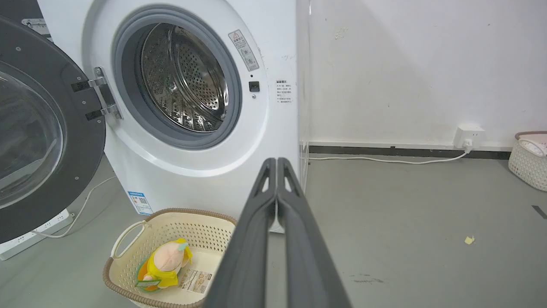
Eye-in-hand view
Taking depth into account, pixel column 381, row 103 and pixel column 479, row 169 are 49.9 centimetres apart.
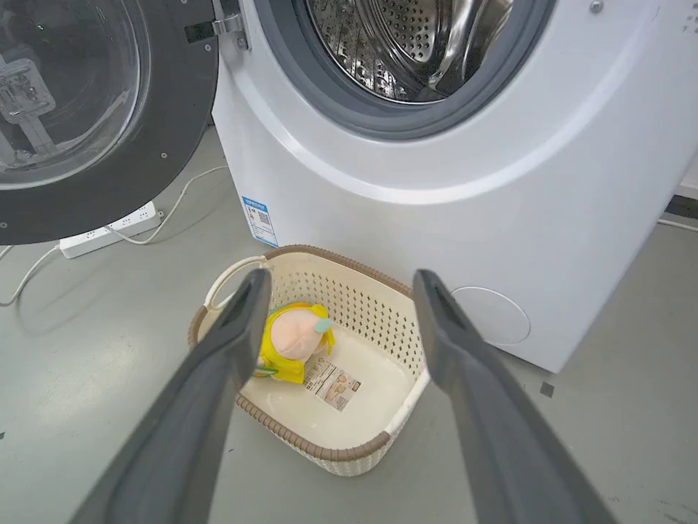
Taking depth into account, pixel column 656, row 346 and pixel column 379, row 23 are 74.9 centimetres apart.
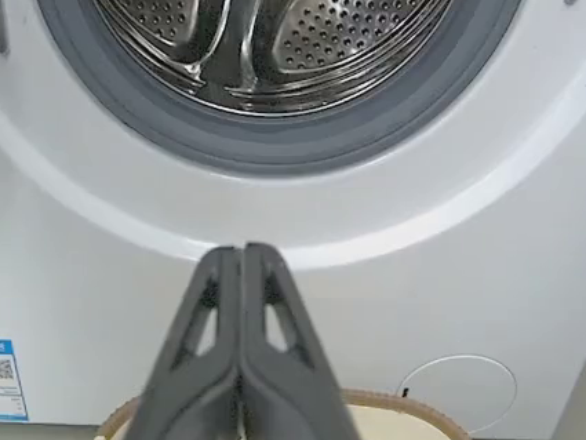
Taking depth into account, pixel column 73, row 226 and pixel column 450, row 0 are 33.1 centimetres apart.
